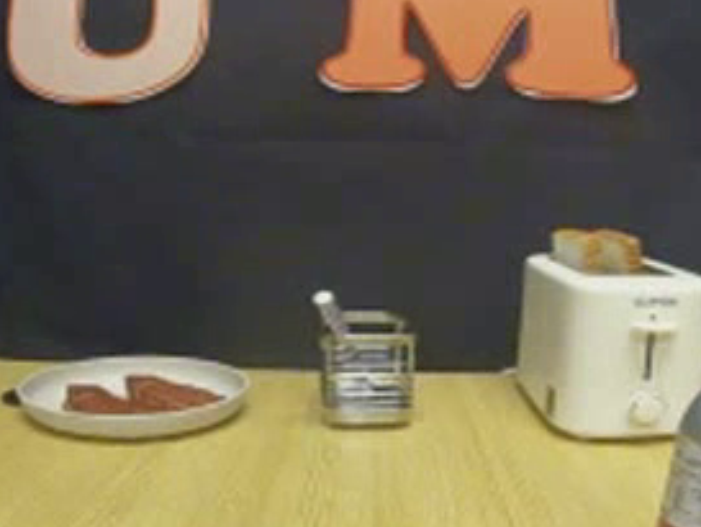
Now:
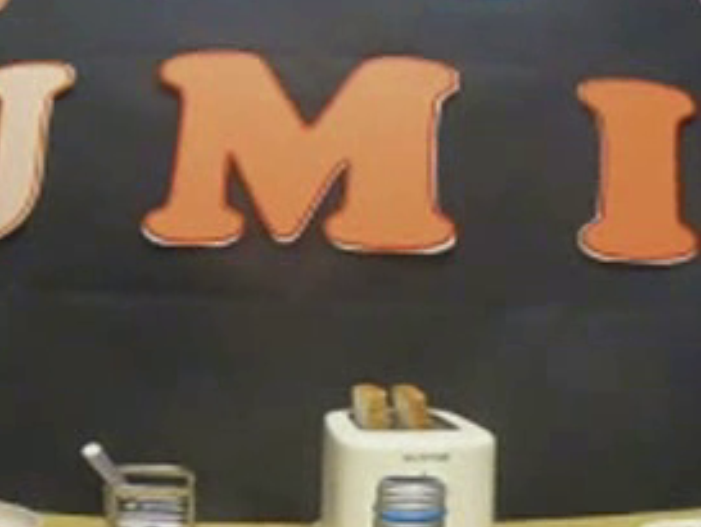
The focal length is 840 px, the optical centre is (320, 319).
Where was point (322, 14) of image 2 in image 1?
out of view
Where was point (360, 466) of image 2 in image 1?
[594, 310]
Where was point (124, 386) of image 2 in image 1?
[306, 233]
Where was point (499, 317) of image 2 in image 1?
[681, 165]
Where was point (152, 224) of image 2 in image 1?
[330, 71]
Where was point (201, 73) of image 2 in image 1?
out of view
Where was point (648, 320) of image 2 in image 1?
out of view
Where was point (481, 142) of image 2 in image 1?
out of view
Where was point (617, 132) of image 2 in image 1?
out of view
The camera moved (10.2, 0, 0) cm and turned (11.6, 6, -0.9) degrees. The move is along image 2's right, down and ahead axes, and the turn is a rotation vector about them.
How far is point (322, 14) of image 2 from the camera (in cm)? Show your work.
Match in image 1: out of view, so can't triangulate
Estimated depth ≈ 88.6 cm
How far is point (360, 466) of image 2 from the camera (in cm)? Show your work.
Match in image 1: (594, 310)
Lens distortion: too large to triangulate
Estimated depth ≈ 58.3 cm
